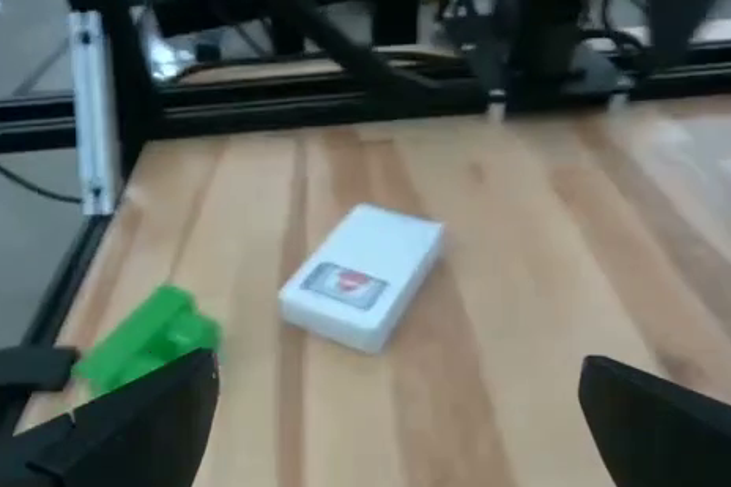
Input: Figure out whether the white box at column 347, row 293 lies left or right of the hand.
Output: left
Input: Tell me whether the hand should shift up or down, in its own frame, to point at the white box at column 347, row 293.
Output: down
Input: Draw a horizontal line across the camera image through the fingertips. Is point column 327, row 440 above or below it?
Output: below
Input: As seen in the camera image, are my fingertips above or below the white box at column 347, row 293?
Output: below
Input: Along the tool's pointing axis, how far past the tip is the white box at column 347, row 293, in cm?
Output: around 16.3 cm
